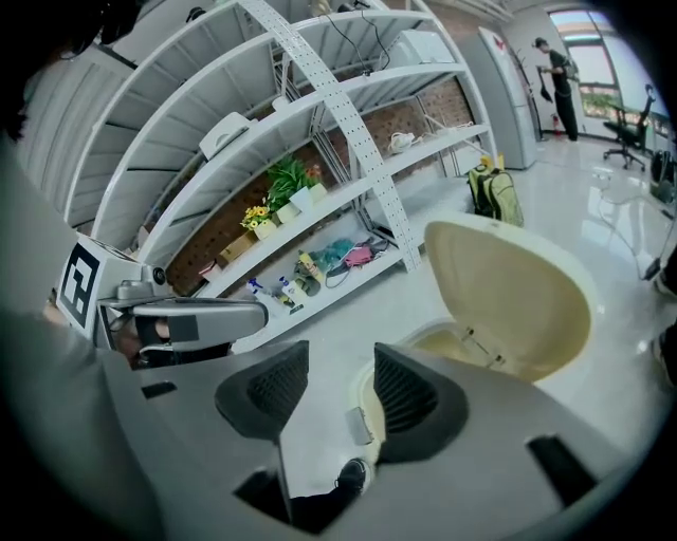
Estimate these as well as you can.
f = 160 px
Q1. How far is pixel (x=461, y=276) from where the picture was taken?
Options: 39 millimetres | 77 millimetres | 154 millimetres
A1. 154 millimetres

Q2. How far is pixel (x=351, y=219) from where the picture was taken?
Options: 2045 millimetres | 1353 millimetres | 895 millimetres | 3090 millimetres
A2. 1353 millimetres

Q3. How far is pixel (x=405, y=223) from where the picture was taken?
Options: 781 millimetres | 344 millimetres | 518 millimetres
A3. 781 millimetres

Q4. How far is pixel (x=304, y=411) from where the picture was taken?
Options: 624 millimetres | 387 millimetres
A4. 624 millimetres

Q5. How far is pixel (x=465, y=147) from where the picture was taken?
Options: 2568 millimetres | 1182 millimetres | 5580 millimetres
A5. 1182 millimetres

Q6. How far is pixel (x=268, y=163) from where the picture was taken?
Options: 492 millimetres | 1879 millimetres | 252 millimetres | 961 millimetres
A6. 961 millimetres

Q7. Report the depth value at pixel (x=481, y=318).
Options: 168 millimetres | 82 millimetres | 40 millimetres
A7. 168 millimetres

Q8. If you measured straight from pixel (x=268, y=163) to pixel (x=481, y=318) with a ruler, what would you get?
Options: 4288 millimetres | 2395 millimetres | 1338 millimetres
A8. 1338 millimetres

